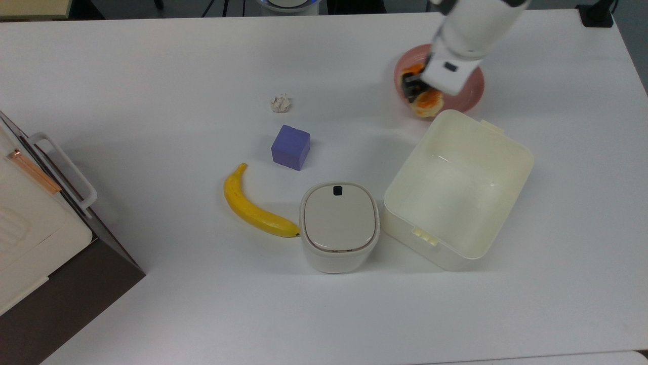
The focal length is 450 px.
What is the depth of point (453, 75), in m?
0.696
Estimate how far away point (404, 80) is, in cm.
81.6
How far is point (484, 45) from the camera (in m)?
0.663
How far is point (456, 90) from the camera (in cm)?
69.8
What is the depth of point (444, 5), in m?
0.647
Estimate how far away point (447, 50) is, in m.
0.694
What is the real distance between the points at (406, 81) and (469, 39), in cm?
17.4
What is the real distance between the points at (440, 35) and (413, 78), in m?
0.119
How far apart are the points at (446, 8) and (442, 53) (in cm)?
6.9
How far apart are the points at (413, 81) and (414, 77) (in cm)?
0.8
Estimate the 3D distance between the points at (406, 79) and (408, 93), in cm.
3.9
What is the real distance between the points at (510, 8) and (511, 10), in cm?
0.5
